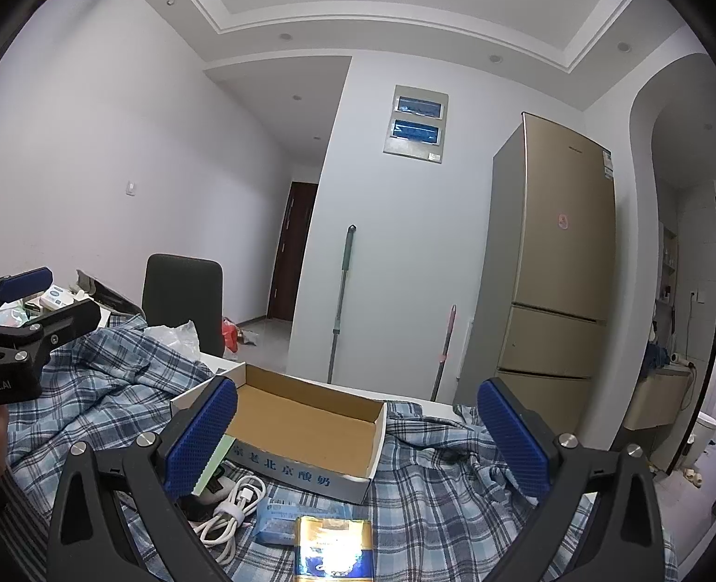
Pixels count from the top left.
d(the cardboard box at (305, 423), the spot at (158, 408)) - 21 centimeters.
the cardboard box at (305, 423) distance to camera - 37 centimeters.
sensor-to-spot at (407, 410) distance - 47 centimeters.
